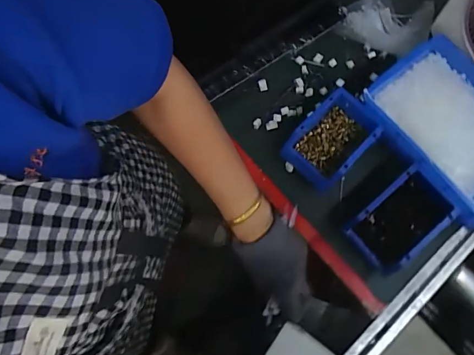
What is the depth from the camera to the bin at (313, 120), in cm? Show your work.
Edge pixels: (363, 105), (299, 173)
Actual span across the view ≈ 16.4 cm
Span in the image = √((363 − 299)² + (173 − 105)²) = 93 px
Focal length ≈ 390 px
Distance = focal length × actual span / span in the image = 390 × 16.4 / 93 = 68.8 cm
